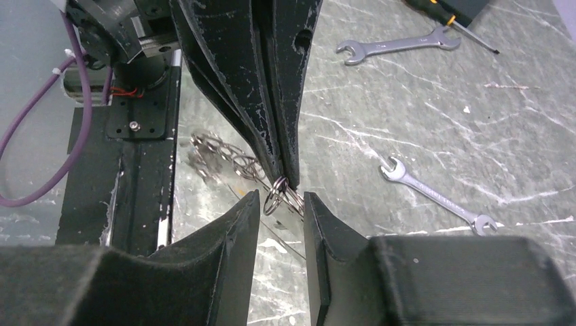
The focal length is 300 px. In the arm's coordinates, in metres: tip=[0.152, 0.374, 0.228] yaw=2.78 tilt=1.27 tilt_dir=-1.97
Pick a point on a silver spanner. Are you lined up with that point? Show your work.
Silver spanner: at (399, 176)
Spot straight below the gripper: (268, 248)
Gap right in the image ≈ 0.173 m
Gap up in the image ≈ 0.096 m
Image right, in the arm's axes = (cos(yaw), sin(yaw)) = (cos(2.78), sin(2.78)) = (-0.935, 0.354)
Image up, in the arm's axes = (-sin(yaw), cos(yaw)) = (-0.354, -0.935)
Move = gap right × image right + gap up × image up = 0.173 × (-0.935, 0.354) + 0.096 × (-0.354, -0.935) = (-0.196, -0.029) m
Goal = tip + move = (0.152, 0.374) + (-0.196, -0.029) = (-0.044, 0.345) m
Distance to move = √((-0.196)² + (-0.029)²) = 0.198 m
Lined up (within 0.02 m)? 0.198 ≥ 0.02, so no
